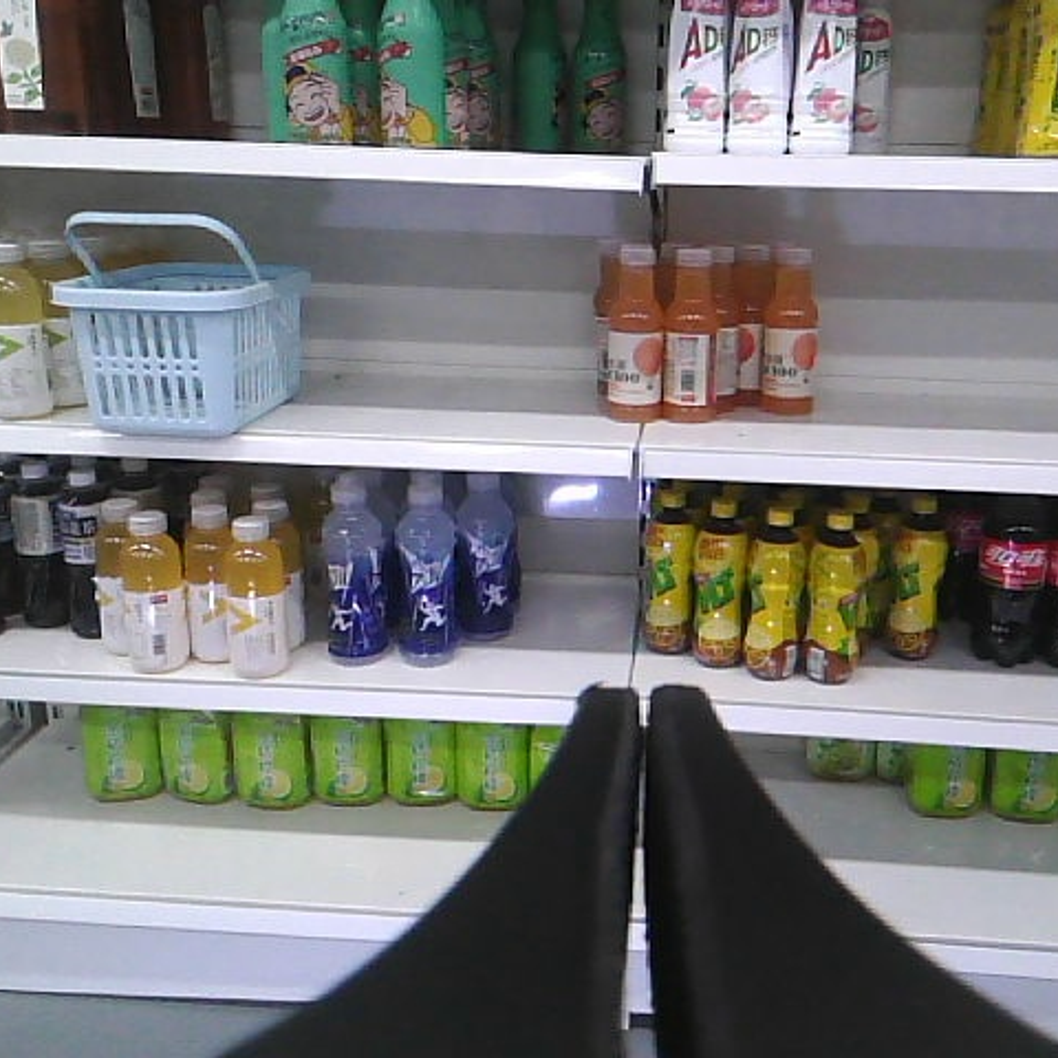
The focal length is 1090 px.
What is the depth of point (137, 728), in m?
1.21
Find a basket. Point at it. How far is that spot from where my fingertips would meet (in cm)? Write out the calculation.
Where the fingertips would meet: pixel (639, 768), depth ≈ 12.0 cm
Basket: pixel (188, 347), depth ≈ 109.8 cm
Forward = object depth − fingertip depth = 109.8 − 12.0 = 97.8 cm
Right of the fingertips ≈ -45.1 cm
Down from the fingertips ≈ -18.1 cm
Total distance = √(forward² + right² + down²) = √(97.8² + (-45.1)² + (-18.1)²) = 109.2 cm
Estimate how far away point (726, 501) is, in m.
1.09
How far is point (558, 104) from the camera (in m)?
1.32
